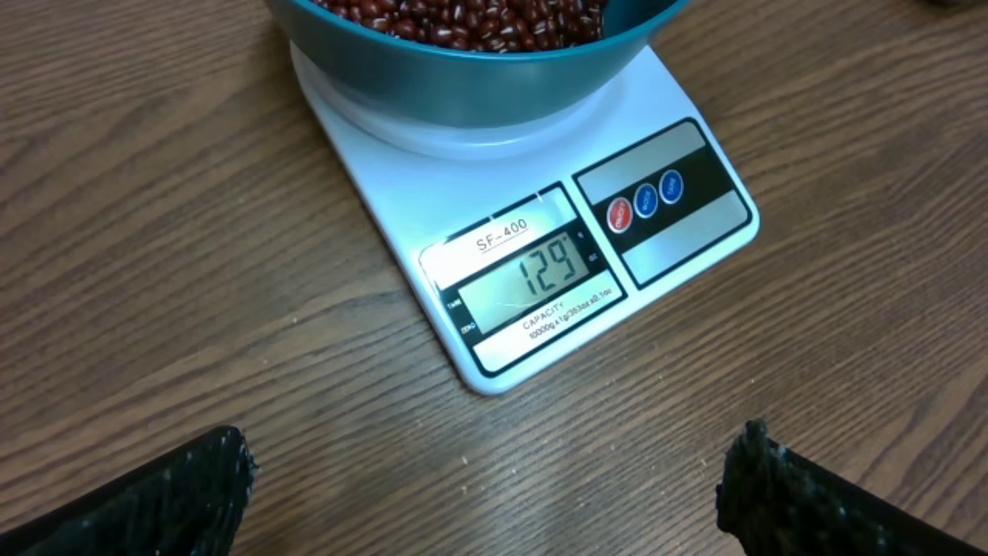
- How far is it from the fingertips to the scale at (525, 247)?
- 0.117 metres
